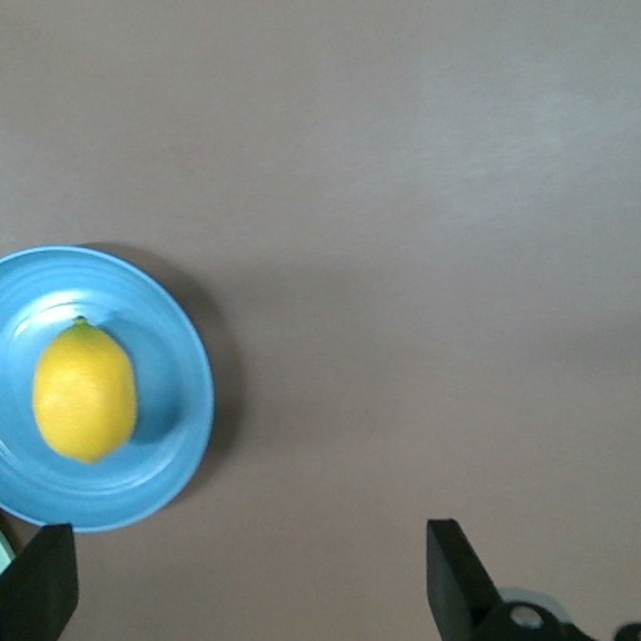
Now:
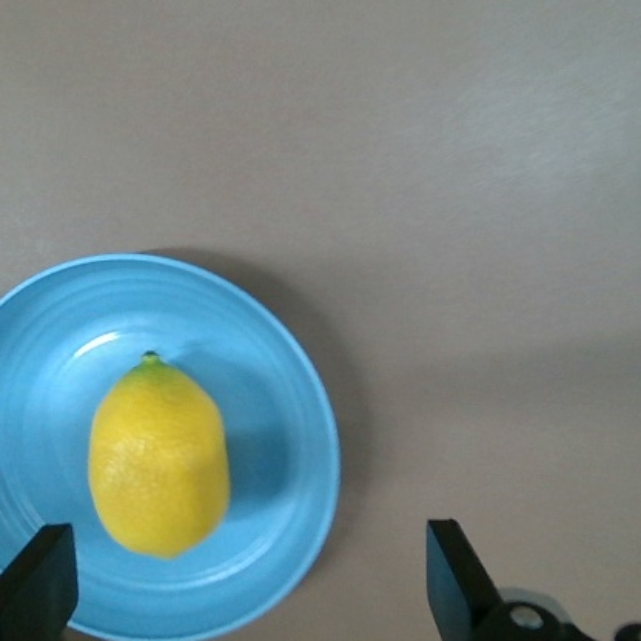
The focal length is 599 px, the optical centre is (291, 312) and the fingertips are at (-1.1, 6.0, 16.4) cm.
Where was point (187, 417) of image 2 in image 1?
[102, 361]
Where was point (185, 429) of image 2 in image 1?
[100, 368]
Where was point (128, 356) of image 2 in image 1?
[66, 320]
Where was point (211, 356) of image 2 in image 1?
[128, 322]
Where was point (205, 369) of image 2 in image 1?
[123, 331]
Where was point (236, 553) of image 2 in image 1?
[143, 466]
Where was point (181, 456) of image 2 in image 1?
[96, 387]
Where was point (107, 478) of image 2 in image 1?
[44, 401]
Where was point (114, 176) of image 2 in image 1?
[60, 189]
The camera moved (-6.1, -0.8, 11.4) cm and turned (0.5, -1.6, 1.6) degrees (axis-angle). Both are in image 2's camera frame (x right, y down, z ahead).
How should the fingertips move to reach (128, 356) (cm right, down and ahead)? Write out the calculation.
Same point in image 1: (66, 320)
Lens distortion: small
With the camera's turn undone = (66, 320) rotated by (-0.5, 1.6, -1.6) degrees = (85, 331)
Shift in x = 85 - 128 = -43 px
Pixels from centre = 85 - 291 = -206 px
Depth = (focal length × move right - pixels from centre × move ahead) / shift = (599 × (-6.1) - (-206) × 11.4) / (-43) = (-3653.9 - (-2348.4)) / (-43) = -1305.5 / (-43) = 30.4 cm
Right of the camera = (x - centre x) × depth / focal length = (128 - 291) × 30.4 / 599 = -8.3 cm
Down from the camera = (y - centre y) × depth / focal length = (356 - 312) × 30.4 / 599 = 2.2 cm
From the fingertips = (right, down, depth) - fingertips = (-8.3, 2.2, 30.4) - (-1.1, 6.0, 16.4) = (-7.2, -3.8, 14.0) cm
Would the fingertips close on that exact spot? no
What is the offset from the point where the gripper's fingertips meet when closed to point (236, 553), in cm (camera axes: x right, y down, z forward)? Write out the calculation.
Same point in image 1: (143, 466)
Lens distortion: small
With the camera's turn undone = (143, 466) rotated by (-0.5, 1.6, -1.6) degrees = (165, 474)
Shift in y = 474 - 553 = -79 px
Pixels from centre = 474 - 312 = 162 px
Depth = (focal length × move down - pixels from centre × move ahead) / shift = (599 × (-0.8) - 162 × 11.4) / (-79) = (-479.2 - 1846.8) / (-79) = -2326 / (-79) = 29.4 cm
Right of the camera = (x - centre x) × depth / focal length = (236 - 291) × 29.4 / 599 = -2.7 cm
Down from the camera = (y - centre y) × depth / focal length = (553 - 312) × 29.4 / 599 = 11.8 cm
From the fingertips = (right, down, depth) - fingertips = (-2.7, 11.8, 29.4) - (-1.1, 6.0, 16.4) = (-1.6, 5.8, 13.0) cm
Would the fingertips close on that exact spot? no
